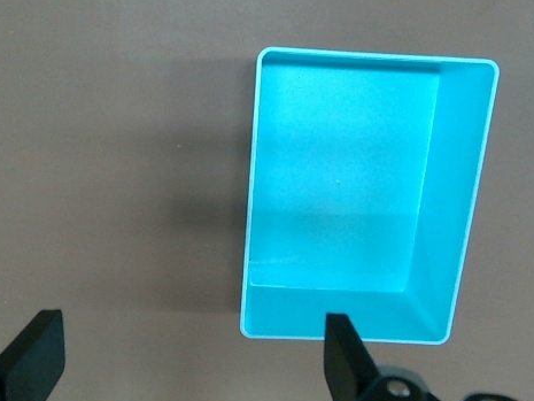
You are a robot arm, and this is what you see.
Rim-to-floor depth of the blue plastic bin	0.099 m
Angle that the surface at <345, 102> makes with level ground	1°
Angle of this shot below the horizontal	71°
